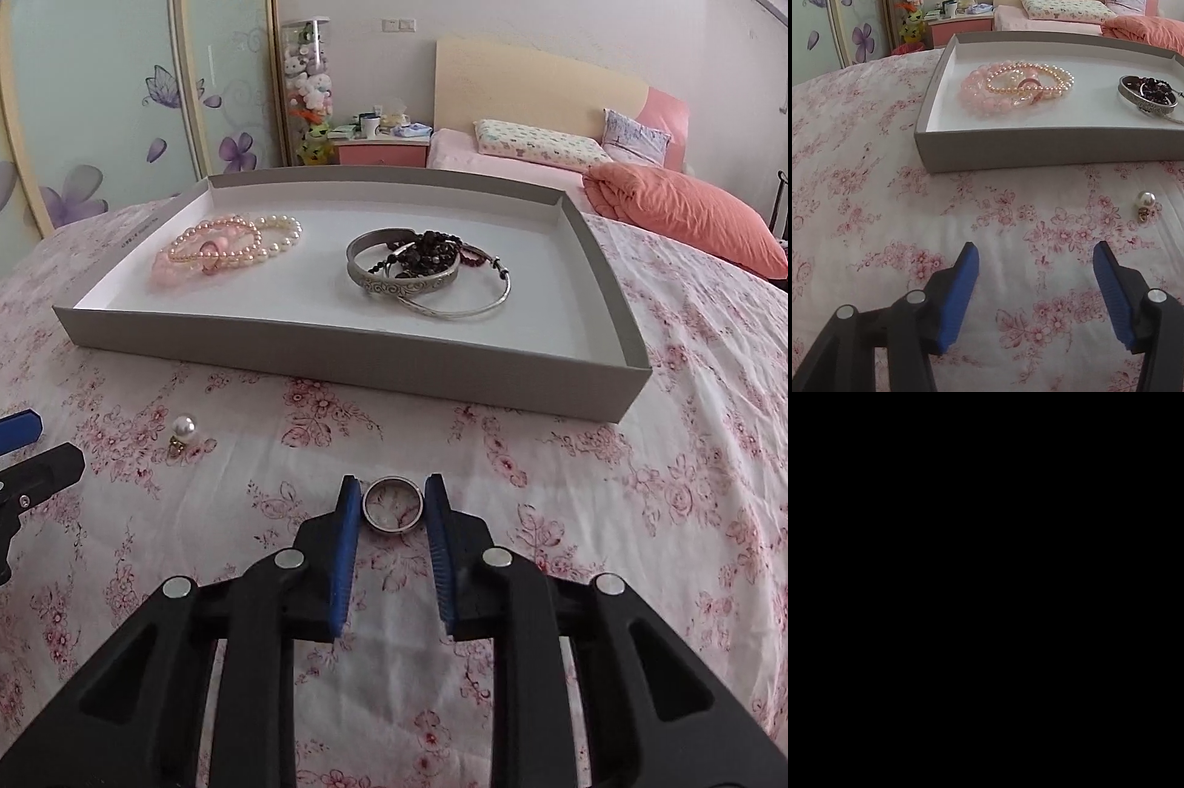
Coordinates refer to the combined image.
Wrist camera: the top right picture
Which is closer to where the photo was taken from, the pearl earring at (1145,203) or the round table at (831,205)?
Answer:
pearl earring
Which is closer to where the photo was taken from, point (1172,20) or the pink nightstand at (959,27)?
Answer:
point (1172,20)
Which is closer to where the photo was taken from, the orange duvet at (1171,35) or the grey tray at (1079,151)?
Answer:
grey tray
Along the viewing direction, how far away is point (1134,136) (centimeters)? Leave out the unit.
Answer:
14.2
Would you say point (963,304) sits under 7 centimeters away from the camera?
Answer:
no
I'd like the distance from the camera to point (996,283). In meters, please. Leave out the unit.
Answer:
0.123
